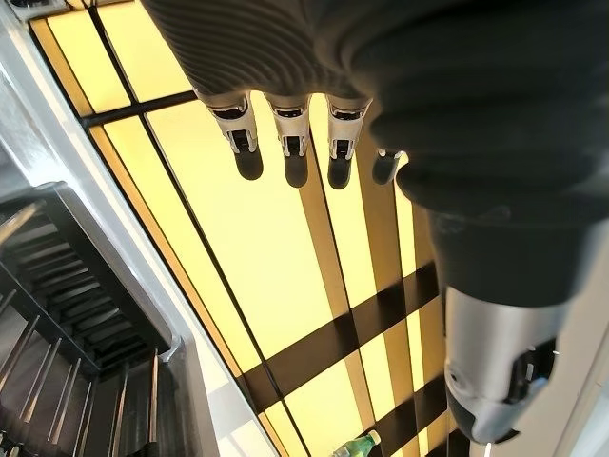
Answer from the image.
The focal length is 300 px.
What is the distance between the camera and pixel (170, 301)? Pixel (170, 301) sits about 513 mm away.
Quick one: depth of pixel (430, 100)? Roughly 56 mm from the viewpoint.
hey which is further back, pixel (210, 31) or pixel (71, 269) My answer is pixel (71, 269).
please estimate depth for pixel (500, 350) It's about 76 mm away.
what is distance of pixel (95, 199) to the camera 415 mm or so.
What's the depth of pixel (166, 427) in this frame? It's about 396 mm away.
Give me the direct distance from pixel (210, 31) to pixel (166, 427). Estimated: 467 mm.
